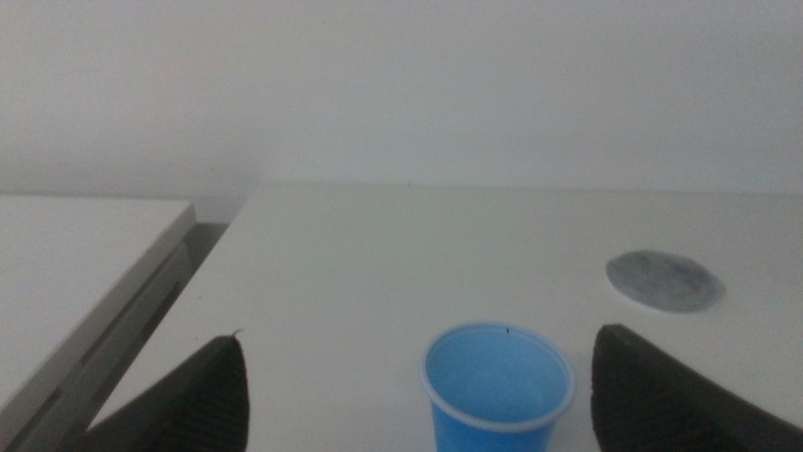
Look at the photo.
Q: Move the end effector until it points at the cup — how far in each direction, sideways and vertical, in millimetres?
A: right by 47 mm; down by 118 mm
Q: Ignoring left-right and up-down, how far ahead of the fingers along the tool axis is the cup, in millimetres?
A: 155 mm
